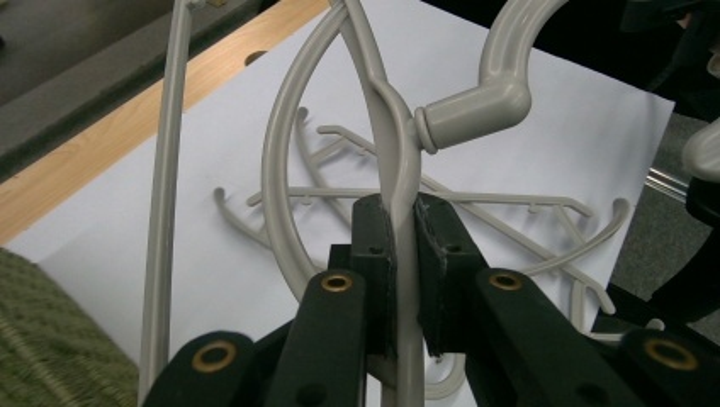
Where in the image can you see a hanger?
(386, 128)

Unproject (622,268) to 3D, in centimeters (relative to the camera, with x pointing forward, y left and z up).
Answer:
(93.8, -67.1, -16.9)

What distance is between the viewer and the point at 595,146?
44.0 cm

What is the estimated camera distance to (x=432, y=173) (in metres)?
0.416

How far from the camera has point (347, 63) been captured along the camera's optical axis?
0.508m

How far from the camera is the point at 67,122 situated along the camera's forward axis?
1244 millimetres

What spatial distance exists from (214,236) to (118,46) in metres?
1.451

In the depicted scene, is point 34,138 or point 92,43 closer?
point 34,138

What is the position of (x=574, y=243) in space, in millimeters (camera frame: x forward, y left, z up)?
(375, -219, -41)

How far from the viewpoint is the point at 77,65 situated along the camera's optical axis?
1.341 metres

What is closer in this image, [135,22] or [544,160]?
[544,160]

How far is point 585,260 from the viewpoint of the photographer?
0.365m

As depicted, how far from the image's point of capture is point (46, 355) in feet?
0.675

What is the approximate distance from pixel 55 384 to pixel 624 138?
573mm

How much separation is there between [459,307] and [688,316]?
2.030 ft

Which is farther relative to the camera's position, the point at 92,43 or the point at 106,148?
the point at 92,43

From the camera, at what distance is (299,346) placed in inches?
2.15

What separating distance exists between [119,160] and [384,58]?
1.171 ft
